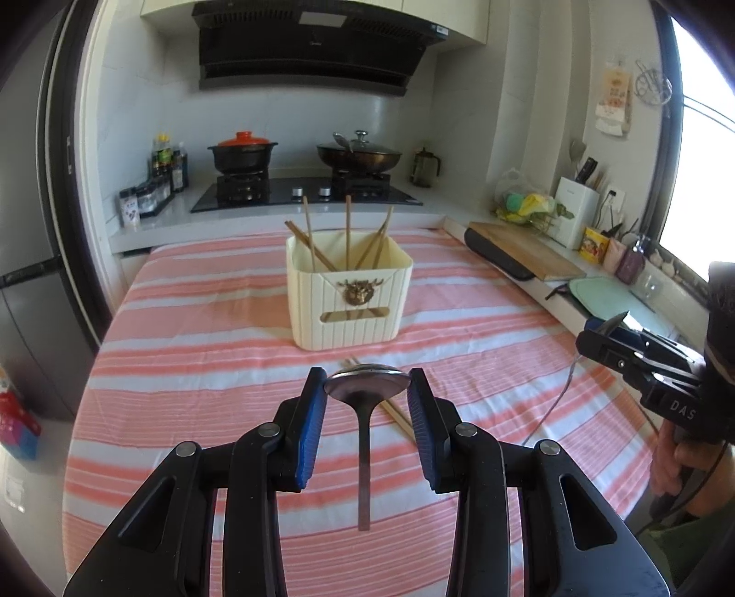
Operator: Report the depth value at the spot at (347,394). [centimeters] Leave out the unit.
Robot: 11.7
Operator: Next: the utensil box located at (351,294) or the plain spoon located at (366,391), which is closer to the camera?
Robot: plain spoon
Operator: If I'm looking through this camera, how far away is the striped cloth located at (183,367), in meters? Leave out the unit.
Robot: 0.323
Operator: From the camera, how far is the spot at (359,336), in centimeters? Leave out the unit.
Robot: 39.9
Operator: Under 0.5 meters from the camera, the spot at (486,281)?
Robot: no
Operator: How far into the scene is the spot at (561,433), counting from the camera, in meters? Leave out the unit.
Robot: 0.294
